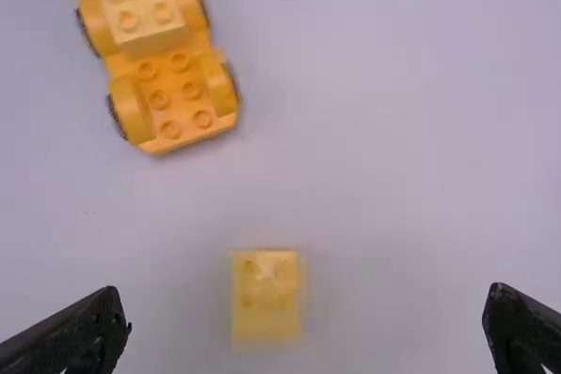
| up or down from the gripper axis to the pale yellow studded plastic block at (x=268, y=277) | down |
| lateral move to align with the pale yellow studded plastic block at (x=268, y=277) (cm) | left by 1.7 |
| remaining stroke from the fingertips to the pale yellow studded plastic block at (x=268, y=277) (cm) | 6.8 |
